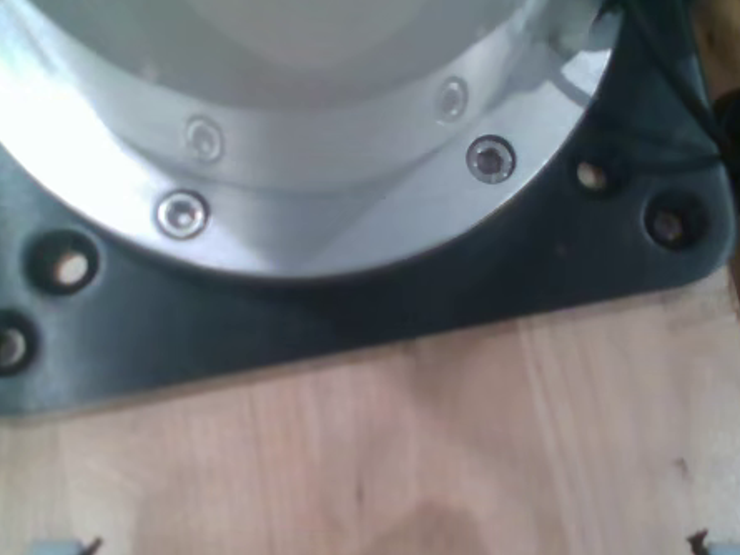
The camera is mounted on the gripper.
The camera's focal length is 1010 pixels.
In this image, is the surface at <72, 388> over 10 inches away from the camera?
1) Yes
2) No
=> 2) No
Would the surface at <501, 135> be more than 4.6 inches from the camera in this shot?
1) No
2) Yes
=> 2) Yes
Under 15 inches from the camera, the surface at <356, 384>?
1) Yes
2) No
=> 1) Yes
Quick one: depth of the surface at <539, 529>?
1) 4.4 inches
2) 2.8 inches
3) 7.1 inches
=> 3) 7.1 inches
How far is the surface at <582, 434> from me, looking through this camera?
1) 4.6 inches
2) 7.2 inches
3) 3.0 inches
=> 2) 7.2 inches
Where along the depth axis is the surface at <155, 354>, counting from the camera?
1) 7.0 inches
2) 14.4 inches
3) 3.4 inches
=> 1) 7.0 inches
